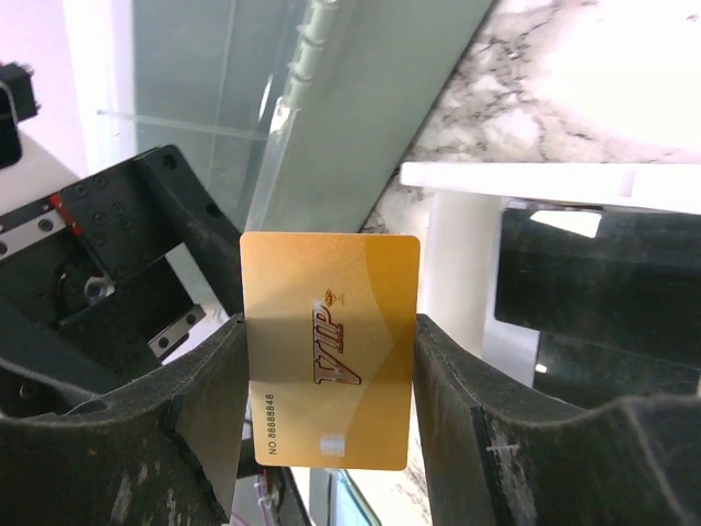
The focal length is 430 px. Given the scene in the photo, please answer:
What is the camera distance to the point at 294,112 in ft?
0.780

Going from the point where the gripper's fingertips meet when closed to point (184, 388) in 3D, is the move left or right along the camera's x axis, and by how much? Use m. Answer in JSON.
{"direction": "left", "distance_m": 0.027}

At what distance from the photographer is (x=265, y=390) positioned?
0.138 meters

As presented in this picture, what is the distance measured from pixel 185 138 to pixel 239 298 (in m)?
0.109

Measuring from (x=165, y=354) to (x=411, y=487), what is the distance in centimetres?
22.6

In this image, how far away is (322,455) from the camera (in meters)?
0.142

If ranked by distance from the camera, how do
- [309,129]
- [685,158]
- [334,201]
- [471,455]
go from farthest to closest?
[334,201]
[309,129]
[685,158]
[471,455]

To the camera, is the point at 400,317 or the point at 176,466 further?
the point at 400,317

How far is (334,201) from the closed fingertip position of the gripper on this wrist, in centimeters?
20.0

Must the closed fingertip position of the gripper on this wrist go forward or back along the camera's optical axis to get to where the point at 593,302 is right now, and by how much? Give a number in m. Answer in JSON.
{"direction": "forward", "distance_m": 0.032}

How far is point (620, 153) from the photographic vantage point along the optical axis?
0.184m

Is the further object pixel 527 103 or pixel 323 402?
pixel 527 103

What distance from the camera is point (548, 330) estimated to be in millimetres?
201

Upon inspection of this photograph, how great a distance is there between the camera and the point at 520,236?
0.696 feet

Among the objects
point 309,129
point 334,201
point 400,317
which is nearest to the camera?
point 400,317

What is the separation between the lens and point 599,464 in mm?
36

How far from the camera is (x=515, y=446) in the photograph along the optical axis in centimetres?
4.6

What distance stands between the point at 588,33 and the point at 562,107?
0.033m

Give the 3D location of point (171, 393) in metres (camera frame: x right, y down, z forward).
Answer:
(-0.035, 0.024, 0.081)

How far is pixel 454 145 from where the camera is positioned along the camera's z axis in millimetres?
284

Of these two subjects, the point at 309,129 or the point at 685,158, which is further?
the point at 309,129

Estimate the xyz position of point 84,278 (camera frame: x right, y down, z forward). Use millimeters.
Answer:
(-126, 6, 199)

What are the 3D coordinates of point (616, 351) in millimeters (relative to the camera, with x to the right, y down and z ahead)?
(107, 35, 173)

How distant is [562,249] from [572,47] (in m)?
0.098

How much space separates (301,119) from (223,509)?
20.4cm

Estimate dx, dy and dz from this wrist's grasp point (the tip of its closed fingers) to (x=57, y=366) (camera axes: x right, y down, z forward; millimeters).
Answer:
(-100, 16, 2)

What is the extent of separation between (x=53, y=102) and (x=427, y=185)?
0.750 metres
